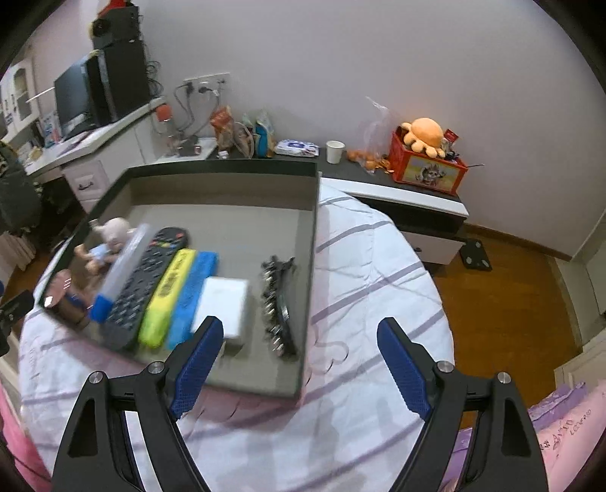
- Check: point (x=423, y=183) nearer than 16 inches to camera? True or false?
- false
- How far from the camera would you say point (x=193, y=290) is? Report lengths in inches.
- about 7.5 inches
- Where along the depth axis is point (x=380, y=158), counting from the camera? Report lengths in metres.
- about 0.942 metres
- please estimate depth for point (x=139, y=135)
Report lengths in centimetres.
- about 76.4 centimetres
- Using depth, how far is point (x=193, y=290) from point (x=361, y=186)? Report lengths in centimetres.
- about 80.7 centimetres
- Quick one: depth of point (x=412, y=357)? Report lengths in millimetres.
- about 77 millimetres
